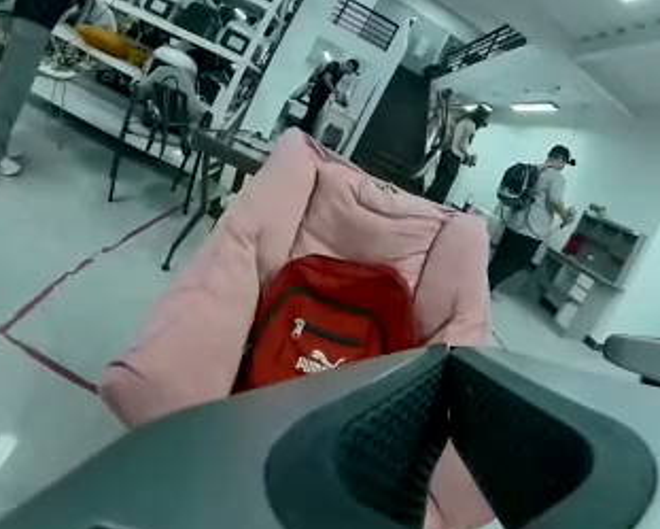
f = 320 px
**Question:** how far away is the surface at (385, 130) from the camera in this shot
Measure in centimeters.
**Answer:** 524.6 centimeters

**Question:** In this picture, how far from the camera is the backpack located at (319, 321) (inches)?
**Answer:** 26.6 inches

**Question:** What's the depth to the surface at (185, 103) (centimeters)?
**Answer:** 191.0 centimeters

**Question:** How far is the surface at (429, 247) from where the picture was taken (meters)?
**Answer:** 0.878 meters

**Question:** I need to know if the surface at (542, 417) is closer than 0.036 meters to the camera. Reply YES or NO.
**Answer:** NO

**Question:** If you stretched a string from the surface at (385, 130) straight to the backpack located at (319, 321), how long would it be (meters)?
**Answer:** 5.258 meters

